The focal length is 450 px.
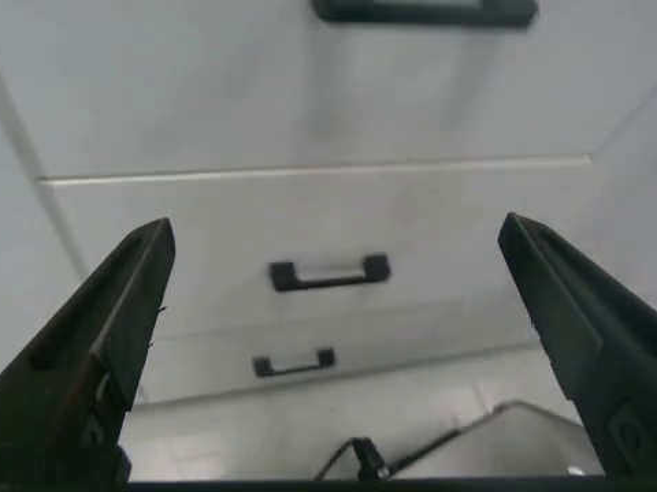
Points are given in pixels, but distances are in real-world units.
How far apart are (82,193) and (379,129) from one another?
0.17 metres

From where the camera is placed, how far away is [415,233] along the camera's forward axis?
1.170 feet

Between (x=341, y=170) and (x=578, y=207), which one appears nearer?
(x=341, y=170)

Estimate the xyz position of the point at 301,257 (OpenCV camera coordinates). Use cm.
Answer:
(-2.1, 0.9, 34.6)

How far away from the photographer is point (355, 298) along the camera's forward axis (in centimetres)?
42.6

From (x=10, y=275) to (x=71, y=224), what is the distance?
71 millimetres

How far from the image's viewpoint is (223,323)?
16.13 inches

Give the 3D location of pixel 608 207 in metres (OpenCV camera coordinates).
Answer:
(0.232, -0.032, 0.381)

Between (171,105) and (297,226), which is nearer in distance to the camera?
(171,105)

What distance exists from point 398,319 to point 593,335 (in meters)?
0.41

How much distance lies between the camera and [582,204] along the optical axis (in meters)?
0.37

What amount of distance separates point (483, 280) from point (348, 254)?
6.86 inches

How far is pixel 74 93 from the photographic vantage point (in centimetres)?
20.4

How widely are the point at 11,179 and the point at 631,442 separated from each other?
0.917ft

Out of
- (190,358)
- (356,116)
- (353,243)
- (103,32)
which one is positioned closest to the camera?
(103,32)

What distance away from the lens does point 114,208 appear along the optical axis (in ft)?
0.87

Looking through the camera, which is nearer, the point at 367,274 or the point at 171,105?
the point at 171,105

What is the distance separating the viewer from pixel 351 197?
0.30 m

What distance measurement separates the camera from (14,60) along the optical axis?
18.6cm

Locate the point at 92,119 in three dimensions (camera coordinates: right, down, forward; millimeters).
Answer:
(-118, -63, 217)

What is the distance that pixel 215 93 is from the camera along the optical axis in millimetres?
225

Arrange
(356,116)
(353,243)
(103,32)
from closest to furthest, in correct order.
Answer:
(103,32) → (356,116) → (353,243)

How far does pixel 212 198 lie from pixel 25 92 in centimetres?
11.1
